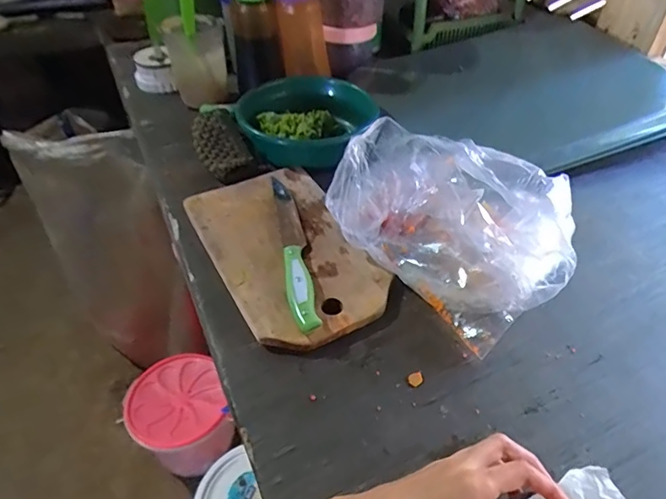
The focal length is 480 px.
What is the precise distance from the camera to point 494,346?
438 millimetres

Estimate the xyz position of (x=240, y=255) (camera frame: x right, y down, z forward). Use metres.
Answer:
(-0.099, 0.007, 0.530)

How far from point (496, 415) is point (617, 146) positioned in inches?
18.16

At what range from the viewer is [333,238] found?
1.796 ft

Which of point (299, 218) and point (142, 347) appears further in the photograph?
point (142, 347)

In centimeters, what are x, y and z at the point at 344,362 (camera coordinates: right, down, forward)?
(1.2, 10.5, 44.4)

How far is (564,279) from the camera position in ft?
1.427

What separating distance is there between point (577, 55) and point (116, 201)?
1.135 m

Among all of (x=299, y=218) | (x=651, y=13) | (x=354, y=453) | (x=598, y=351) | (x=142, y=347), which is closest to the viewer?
(x=354, y=453)

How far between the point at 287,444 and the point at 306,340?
93 millimetres

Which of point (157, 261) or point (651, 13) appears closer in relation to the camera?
point (651, 13)

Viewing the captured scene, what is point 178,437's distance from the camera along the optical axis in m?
1.217

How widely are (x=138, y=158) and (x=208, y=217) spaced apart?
1.926ft

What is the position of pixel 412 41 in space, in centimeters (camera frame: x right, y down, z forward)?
(15.2, -39.7, 90.4)

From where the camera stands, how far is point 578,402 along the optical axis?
0.408 metres

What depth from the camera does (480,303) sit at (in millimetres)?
456

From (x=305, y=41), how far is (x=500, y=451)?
0.683m

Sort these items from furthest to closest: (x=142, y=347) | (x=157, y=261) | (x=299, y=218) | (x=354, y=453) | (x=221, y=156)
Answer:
(x=142, y=347) → (x=157, y=261) → (x=221, y=156) → (x=299, y=218) → (x=354, y=453)

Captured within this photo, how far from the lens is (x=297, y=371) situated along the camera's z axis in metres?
0.438

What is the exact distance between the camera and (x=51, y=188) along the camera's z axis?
113.9 centimetres

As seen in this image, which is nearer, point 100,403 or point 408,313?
point 408,313

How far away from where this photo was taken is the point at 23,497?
1504mm

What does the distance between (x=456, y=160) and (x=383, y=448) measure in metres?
0.296
